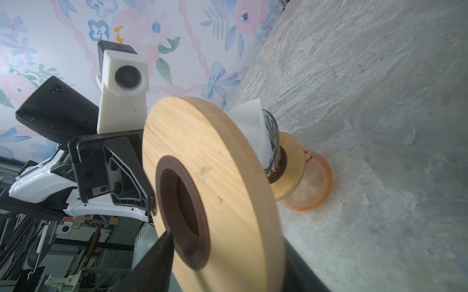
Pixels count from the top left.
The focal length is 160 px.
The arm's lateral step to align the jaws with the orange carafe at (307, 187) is 0.16m right.
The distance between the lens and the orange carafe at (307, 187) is 0.29m.
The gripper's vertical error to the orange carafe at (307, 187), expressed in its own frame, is 0.10m down.
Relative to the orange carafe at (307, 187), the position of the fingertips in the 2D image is lower.
